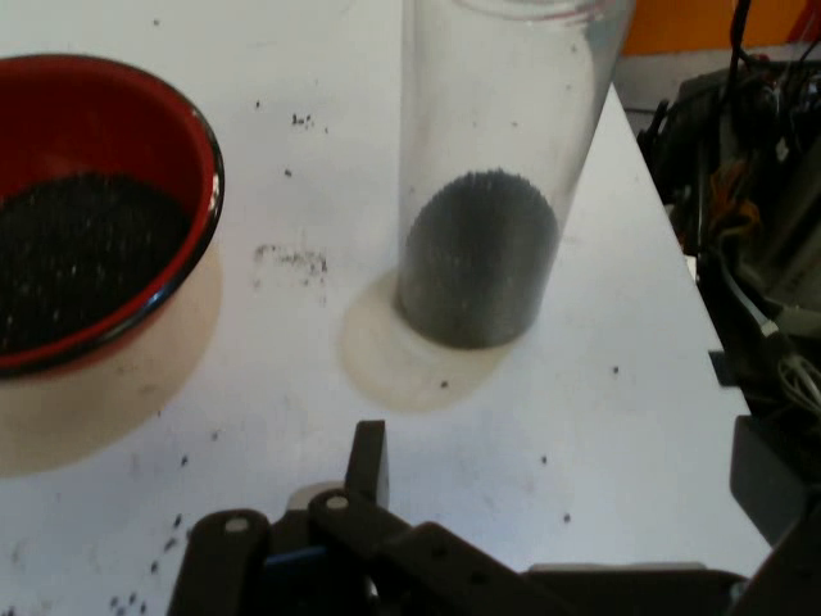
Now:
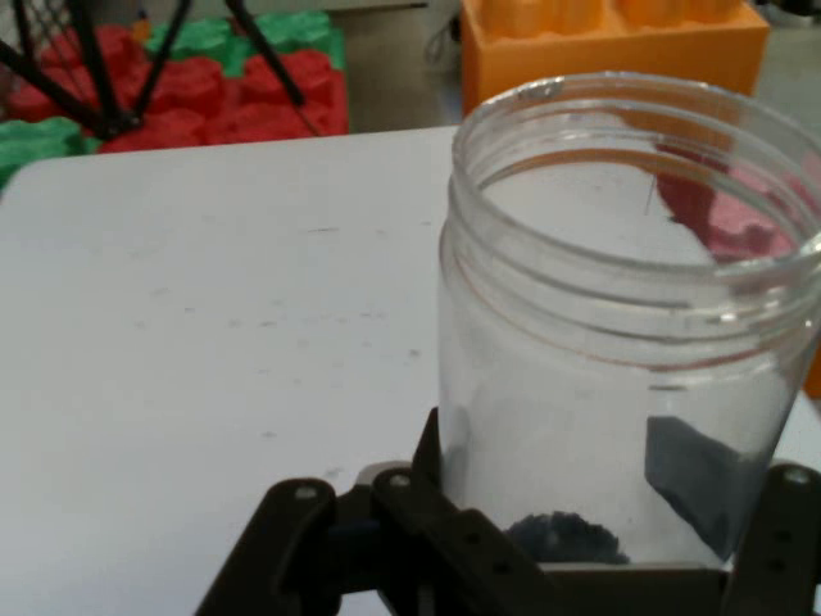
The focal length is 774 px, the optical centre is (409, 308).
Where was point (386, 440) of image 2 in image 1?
out of view
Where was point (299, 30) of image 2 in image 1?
out of view
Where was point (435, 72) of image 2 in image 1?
out of view
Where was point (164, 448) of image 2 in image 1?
out of view
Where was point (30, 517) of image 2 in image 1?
out of view
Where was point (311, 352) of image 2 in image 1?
out of view
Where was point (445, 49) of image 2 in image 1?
out of view
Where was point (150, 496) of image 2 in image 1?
out of view
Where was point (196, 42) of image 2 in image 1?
out of view
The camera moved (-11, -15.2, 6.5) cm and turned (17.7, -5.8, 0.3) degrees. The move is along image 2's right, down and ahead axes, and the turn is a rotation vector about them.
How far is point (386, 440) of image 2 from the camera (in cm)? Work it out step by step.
Same point in image 1: out of view, so can't triangulate
Depth ≈ 48.0 cm
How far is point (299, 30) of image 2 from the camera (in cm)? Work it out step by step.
Same point in image 1: out of view, so can't triangulate
Depth ≈ 114.0 cm
